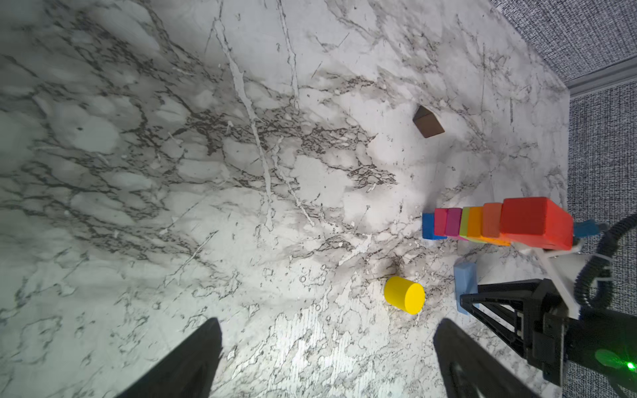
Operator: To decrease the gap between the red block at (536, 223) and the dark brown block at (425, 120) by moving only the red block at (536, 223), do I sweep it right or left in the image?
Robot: left
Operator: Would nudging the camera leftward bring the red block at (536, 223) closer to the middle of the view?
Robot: no
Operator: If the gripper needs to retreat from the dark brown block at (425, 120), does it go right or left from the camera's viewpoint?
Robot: left
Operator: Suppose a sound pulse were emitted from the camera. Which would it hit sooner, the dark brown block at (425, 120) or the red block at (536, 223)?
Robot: the red block
